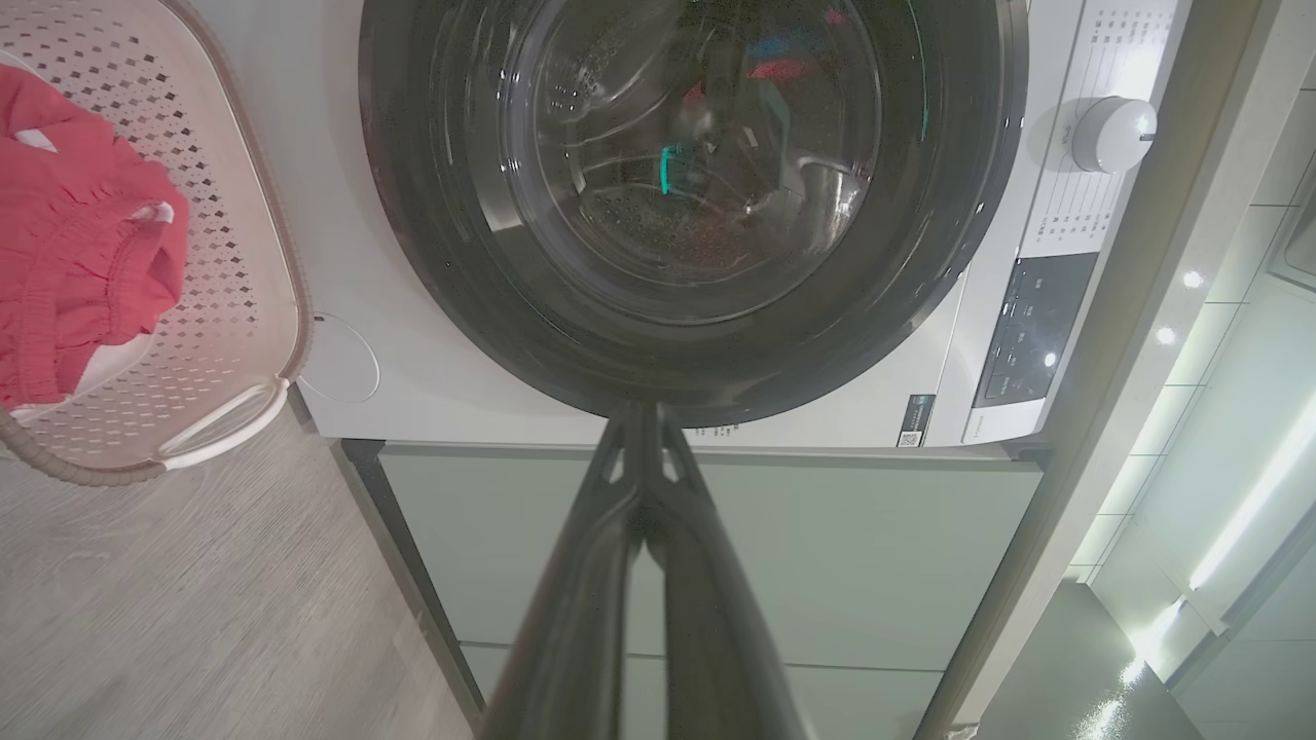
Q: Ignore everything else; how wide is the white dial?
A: approx. 6.0 centimeters
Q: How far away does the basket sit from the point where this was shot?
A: approx. 39.7 centimeters
